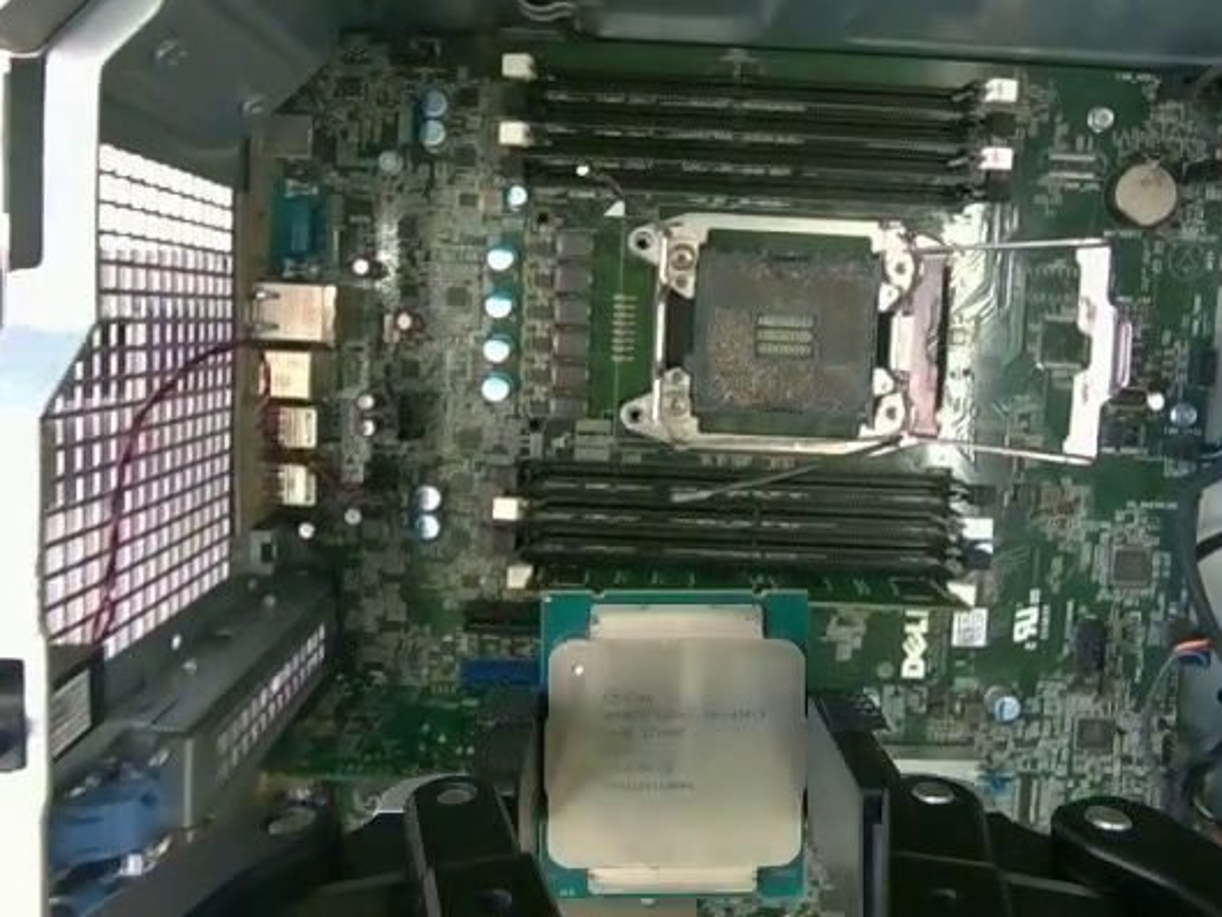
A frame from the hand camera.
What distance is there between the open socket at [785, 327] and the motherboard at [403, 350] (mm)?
124 mm

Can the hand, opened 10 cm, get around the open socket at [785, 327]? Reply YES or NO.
YES

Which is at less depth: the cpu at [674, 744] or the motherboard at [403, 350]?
the cpu

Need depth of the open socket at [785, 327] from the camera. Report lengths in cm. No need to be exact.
30 cm

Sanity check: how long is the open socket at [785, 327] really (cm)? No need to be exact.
13 cm

